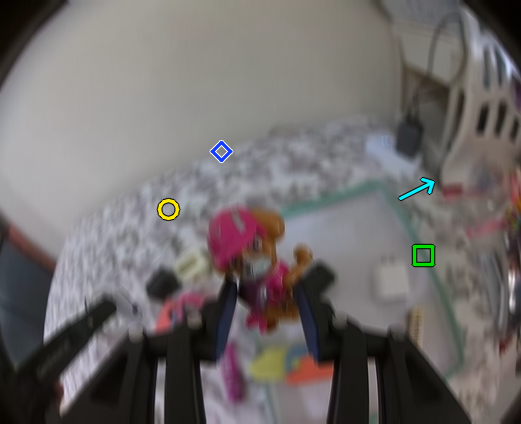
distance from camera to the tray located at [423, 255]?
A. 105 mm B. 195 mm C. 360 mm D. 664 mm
B
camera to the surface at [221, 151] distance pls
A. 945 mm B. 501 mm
B
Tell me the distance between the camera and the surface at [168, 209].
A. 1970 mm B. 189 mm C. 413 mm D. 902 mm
C
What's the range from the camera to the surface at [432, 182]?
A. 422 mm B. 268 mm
B
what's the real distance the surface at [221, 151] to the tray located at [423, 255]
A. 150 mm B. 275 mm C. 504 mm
C
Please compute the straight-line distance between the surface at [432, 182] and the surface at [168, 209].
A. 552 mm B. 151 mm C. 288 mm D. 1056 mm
A
